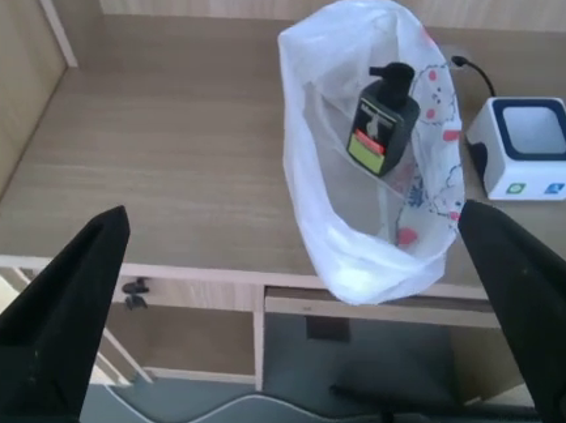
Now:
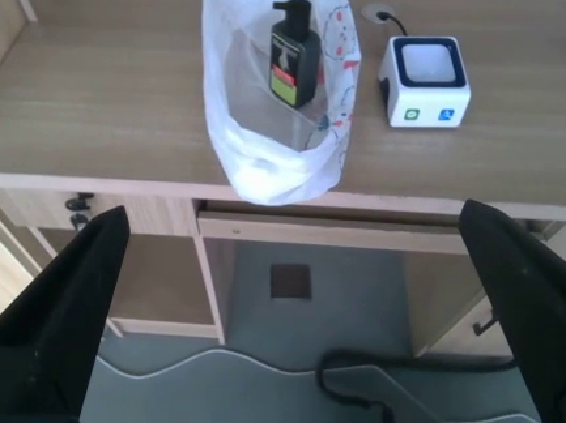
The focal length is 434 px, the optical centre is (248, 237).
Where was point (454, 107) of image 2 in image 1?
[565, 181]
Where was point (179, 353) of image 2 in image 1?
[214, 400]
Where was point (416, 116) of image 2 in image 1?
[520, 190]
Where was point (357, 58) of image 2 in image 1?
[458, 126]
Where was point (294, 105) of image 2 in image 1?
[378, 173]
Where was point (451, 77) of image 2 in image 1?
[562, 148]
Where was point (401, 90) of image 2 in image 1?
[508, 164]
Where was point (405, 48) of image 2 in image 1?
[506, 112]
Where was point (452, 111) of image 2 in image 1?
[562, 185]
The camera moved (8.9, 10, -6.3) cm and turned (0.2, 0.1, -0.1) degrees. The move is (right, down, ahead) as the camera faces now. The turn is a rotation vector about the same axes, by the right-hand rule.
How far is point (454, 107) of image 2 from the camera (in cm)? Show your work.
Match in image 1: (565, 181)
Lens distortion: small
Without the rotation = (565, 181) rotated by (-0.2, -0.1, 0.1) degrees = (564, 183)
Disparity in x = 564 - 454 = 110 px
Pixels from centre = 564 - 248 = 316 px
Depth = (focal length * move right - pixels from centre * move ahead) / disparity = (434 * 8.9 - 316 * (-6.3)) / 110 = (3862.6 - (-1990.8)) / 110 = 5853.4 / 110 = 53.2 cm
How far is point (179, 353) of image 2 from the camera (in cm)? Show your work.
Match in image 1: (214, 400)
Lens distortion: small
Without the rotation = (214, 400) rotated by (-0.2, -0.1, 0.1) degrees = (213, 402)
Disparity in y = 402 - 353 = 49 px
Pixels from centre = 402 - 237 = 165 px
Depth = (focal length * move down - pixels from centre * move ahead) / disparity = (434 * 10 - 165 * (-6.3)) / 49 = (4340 - (-1039.5)) / 49 = 5379.5 / 49 = 109.8 cm
